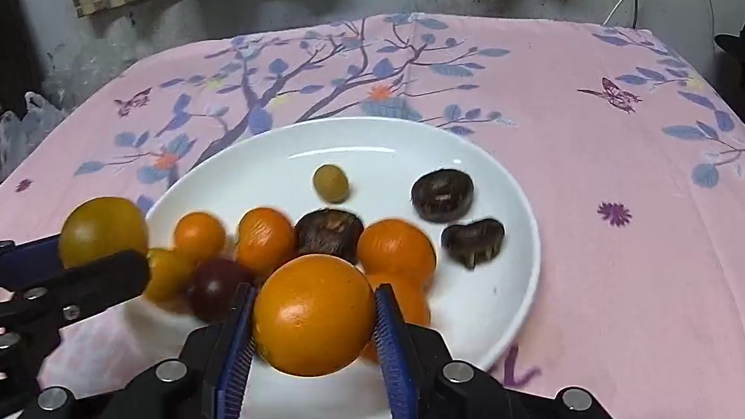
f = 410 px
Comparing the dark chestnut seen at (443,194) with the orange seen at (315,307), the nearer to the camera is the orange.
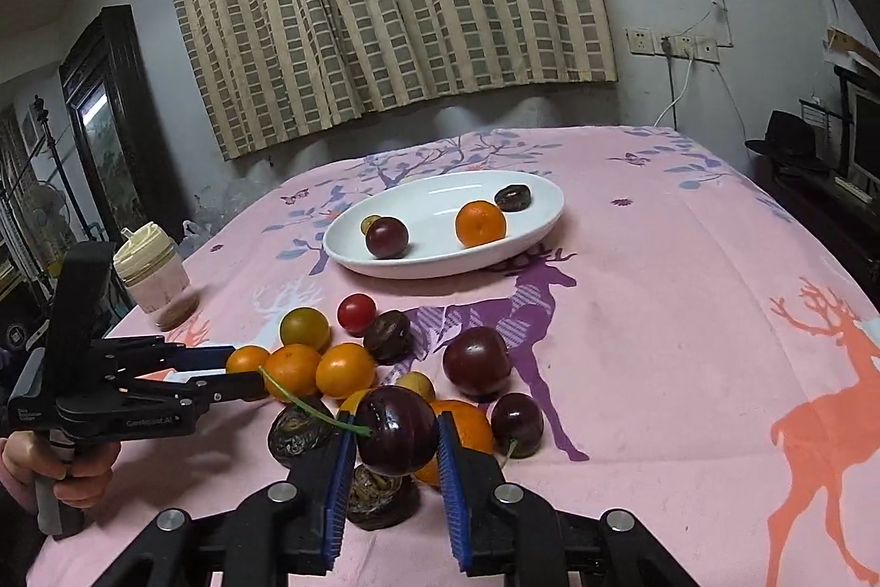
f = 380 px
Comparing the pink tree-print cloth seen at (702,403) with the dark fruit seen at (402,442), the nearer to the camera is the dark fruit.
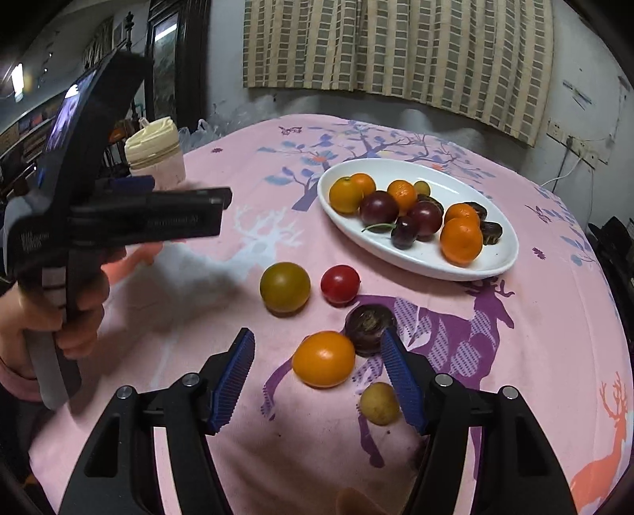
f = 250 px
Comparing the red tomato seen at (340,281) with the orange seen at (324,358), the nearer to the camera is the orange.
